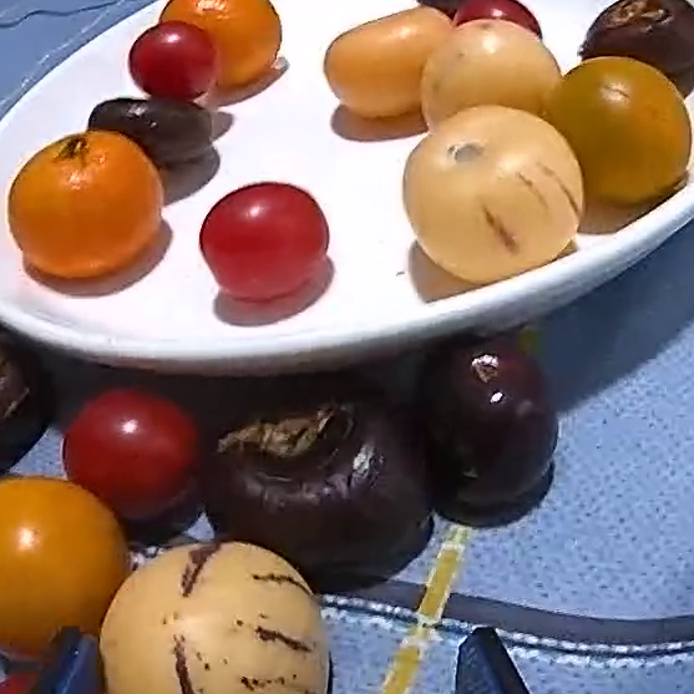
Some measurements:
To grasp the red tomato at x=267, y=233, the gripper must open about 3.0 centimeters.
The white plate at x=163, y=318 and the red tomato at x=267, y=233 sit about 4.1 centimeters from each other.
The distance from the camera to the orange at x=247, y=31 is 25.1 centimeters.
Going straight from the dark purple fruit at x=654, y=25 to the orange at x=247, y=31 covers 14.4 centimeters.
